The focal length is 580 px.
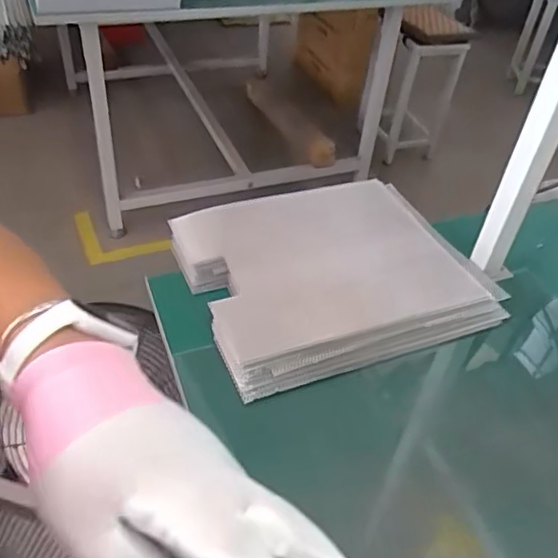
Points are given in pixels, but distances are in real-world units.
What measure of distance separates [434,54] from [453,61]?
70 mm

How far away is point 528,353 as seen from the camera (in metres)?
1.111

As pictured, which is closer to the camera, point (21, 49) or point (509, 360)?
point (509, 360)

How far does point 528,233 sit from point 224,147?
201.5 cm

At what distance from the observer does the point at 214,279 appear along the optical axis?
0.730 m

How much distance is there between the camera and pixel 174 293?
724 mm

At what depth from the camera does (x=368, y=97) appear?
6.649 ft

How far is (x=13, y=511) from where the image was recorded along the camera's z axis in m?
0.286

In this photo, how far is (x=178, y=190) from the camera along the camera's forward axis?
192.4 centimetres

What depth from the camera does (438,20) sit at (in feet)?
7.249

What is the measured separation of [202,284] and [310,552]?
0.513 m

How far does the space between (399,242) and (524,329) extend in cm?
50.0

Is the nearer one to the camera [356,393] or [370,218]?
[370,218]

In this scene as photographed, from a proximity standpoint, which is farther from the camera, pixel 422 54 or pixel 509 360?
pixel 422 54

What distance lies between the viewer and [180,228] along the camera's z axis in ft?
2.549

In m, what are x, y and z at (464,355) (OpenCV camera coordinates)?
(0.363, 0.149, 1.133)

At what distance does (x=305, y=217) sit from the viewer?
0.797 metres

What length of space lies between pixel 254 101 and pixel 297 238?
2.005m

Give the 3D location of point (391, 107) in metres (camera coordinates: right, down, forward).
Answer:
(0.408, -0.623, 2.107)

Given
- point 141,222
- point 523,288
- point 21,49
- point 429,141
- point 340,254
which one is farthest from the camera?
point 429,141

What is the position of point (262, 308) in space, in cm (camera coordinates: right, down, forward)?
(-2.0, 3.5, 69.8)

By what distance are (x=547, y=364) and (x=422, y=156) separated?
1.335 meters

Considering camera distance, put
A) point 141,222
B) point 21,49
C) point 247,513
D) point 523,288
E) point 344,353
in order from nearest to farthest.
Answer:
1. point 247,513
2. point 344,353
3. point 523,288
4. point 21,49
5. point 141,222
